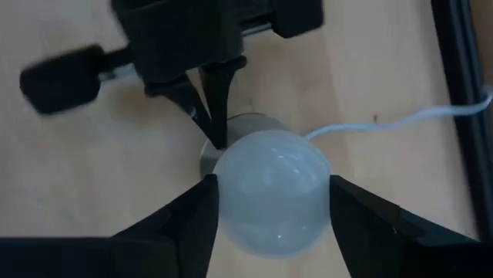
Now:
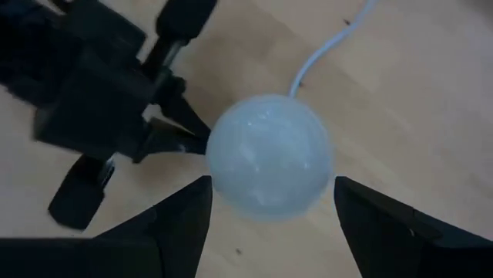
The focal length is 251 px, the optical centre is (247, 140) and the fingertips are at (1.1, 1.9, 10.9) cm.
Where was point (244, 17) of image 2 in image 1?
[309, 50]
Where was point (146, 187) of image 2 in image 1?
[117, 122]
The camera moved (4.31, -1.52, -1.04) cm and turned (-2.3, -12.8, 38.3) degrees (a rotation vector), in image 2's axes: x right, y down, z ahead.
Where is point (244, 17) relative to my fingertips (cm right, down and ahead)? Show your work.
In image 1: (309, 50)
Lens distortion: small
With the camera's turn undone = (309, 50) rotated by (2.3, 12.8, -38.3) degrees = (290, -5)
Parallax in x = 290 - 244 = 46 px
Pixels from centre = 290 - 247 = 43 px
Depth = (focal length · move right - pixels from centre · move ahead) / parallax = (251 · 4.31 - 43 · (-1.04)) / 46 = (1081.81 - (-44.72)) / 46 = 1126.53 / 46 = 24.5 cm
Right of the camera = (x - centre x) · depth / focal length = (244 - 247) · 24.5 / 251 = -0.3 cm
Down from the camera = (y - centre y) · depth / focal length = (17 - 140) · 24.5 / 251 = -12.0 cm
From the fingertips = (right, down, depth) - fingertips = (-0.3, -12.0, 24.5) - (1.1, 1.9, 10.9) = (-1.4, -13.9, 13.6) cm
Between the fingers? no
